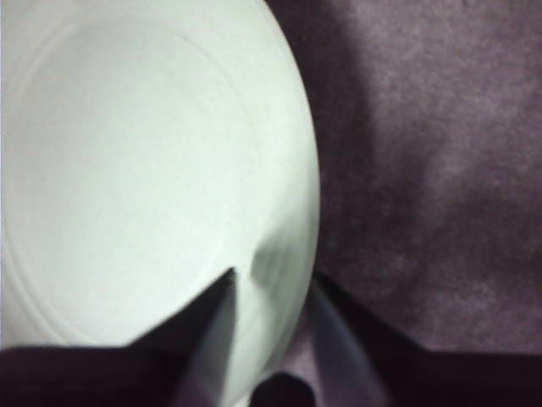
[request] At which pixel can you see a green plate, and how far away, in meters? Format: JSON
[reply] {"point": [292, 253], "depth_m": 0.12}
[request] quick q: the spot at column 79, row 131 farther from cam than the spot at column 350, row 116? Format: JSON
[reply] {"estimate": true}
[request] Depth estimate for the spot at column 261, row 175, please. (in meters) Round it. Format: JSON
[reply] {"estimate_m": 0.13}
